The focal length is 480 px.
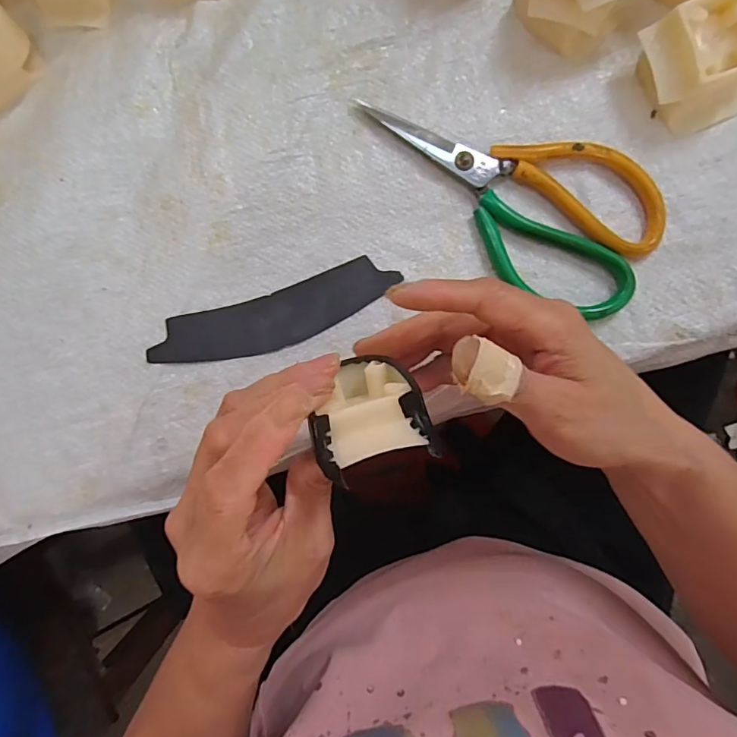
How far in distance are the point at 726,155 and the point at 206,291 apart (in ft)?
1.07

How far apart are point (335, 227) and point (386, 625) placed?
23.4cm

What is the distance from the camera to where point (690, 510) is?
230 mm

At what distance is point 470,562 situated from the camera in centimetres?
32.3

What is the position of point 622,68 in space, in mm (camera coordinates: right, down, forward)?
(157, -188, 289)

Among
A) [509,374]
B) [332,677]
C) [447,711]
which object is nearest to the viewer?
[509,374]

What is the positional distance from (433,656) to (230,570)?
0.14 meters

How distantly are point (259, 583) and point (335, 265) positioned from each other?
17.8 centimetres

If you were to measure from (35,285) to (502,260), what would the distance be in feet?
0.92

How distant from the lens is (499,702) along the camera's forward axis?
227 mm

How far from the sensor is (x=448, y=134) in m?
0.29

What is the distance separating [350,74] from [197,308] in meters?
0.18

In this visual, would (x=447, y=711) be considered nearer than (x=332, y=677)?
Yes

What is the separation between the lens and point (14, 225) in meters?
0.27

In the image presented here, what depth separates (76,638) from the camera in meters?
0.56

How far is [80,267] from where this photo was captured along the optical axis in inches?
11.02

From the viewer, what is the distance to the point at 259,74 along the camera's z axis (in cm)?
28.4

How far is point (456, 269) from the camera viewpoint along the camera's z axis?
28.9 cm

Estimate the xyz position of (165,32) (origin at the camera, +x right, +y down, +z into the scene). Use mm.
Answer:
(-132, -220, 286)

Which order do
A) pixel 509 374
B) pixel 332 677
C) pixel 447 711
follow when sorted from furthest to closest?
1. pixel 332 677
2. pixel 447 711
3. pixel 509 374

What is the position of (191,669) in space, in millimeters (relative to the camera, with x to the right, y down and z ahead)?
(-83, 139, 232)

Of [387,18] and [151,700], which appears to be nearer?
[151,700]

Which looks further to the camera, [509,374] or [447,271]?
[447,271]
